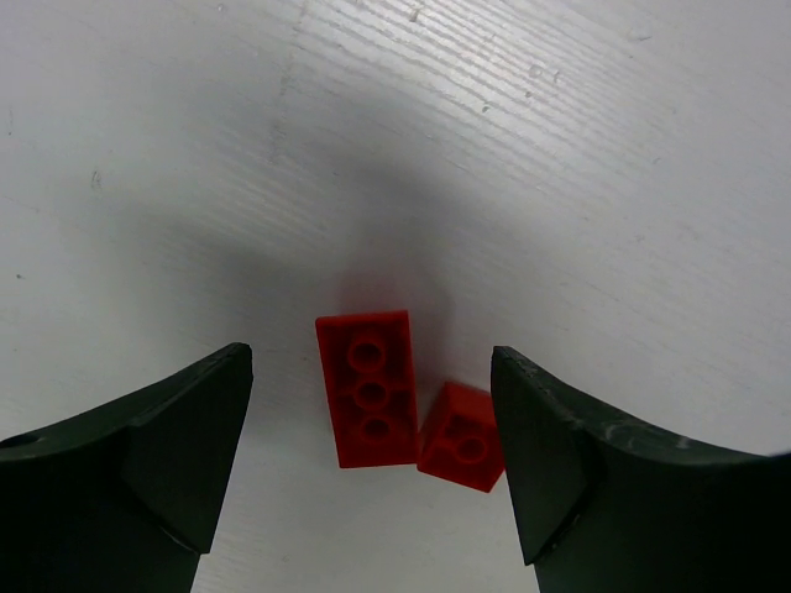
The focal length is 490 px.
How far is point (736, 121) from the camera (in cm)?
15.9
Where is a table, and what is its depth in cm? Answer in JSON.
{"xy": [556, 148], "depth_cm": 16.4}
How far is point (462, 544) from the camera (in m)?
0.236
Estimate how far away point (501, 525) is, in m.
0.231
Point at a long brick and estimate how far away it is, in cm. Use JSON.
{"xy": [366, 388], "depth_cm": 17.9}
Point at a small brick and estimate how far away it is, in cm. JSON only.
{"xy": [461, 437], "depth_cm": 18.4}
